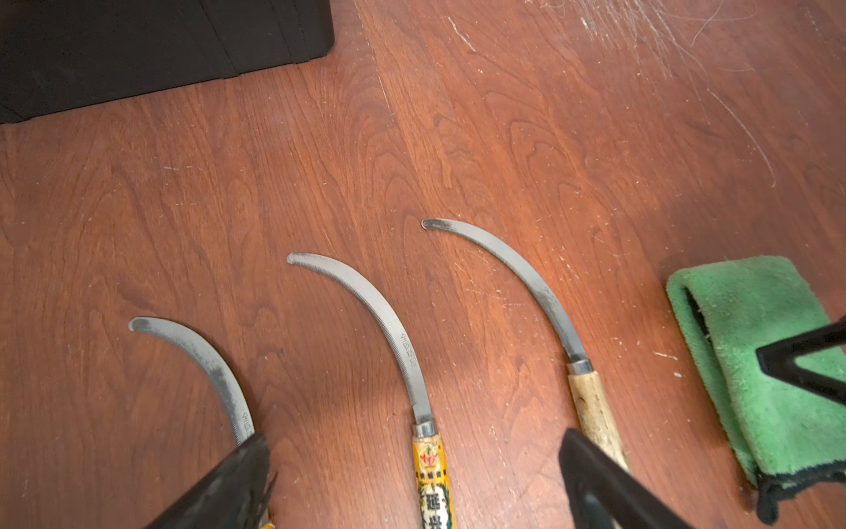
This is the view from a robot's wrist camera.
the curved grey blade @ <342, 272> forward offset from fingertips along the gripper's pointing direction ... 0.154 m
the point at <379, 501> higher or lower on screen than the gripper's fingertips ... lower
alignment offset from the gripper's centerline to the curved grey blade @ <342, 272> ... left 0.061 m, down 0.021 m
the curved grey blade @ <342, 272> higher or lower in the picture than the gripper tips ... higher
